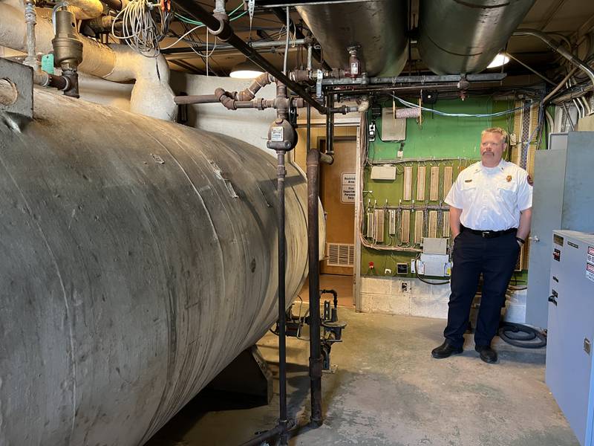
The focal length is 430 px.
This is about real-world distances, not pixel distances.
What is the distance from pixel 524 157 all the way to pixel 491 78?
6.22 ft

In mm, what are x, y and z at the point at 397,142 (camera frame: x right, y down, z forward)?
(959, -768, 4141)

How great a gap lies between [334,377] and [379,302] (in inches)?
60.6

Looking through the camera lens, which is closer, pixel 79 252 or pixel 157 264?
pixel 79 252

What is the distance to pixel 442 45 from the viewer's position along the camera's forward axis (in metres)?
2.04

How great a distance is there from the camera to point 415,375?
291 centimetres

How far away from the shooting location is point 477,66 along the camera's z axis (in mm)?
2264

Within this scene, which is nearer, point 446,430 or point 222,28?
point 222,28

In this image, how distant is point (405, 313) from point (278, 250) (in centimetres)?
279

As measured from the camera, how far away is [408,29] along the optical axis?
2.37 m

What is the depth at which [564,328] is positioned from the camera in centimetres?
225

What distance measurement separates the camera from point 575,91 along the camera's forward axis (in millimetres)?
3264

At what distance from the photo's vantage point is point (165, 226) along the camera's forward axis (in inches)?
41.0

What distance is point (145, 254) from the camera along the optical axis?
0.94 metres

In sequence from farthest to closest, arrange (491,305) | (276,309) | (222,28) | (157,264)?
(491,305), (276,309), (222,28), (157,264)

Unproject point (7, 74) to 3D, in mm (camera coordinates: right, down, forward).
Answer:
(-494, -252, 739)

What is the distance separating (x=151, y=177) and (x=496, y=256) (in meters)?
2.80

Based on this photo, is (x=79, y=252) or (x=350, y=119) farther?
(x=350, y=119)

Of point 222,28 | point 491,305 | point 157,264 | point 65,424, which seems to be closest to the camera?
point 65,424

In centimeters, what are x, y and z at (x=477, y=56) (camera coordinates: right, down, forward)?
(86, -80, 208)

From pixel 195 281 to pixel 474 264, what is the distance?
8.72 ft

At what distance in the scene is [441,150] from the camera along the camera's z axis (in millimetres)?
4062

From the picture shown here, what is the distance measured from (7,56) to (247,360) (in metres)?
2.12
